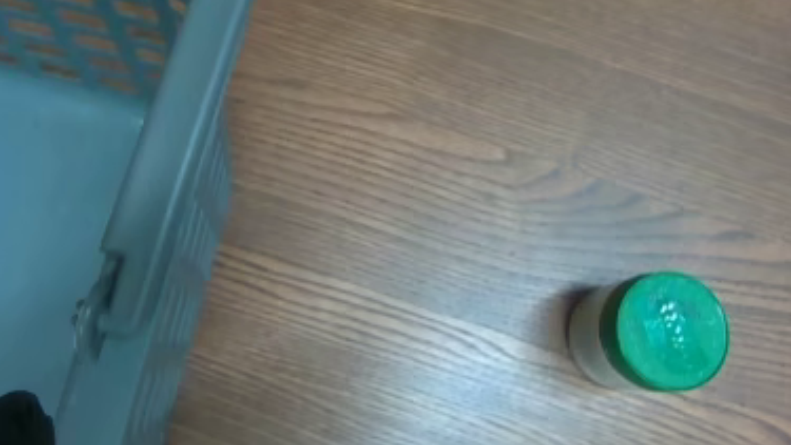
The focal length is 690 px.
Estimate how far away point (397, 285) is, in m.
0.451
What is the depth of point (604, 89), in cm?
50.2
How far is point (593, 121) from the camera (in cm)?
49.4
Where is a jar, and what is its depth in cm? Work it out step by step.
Pixel: (650, 334)
Endpoints: (648, 275), (648, 389)
Size in the image = 389 - 275 = 114 px
Physical size ~ 6.1 cm
Depth = focal length * physical size / size in the image = 690 * 6.1 / 114 = 36.9 cm
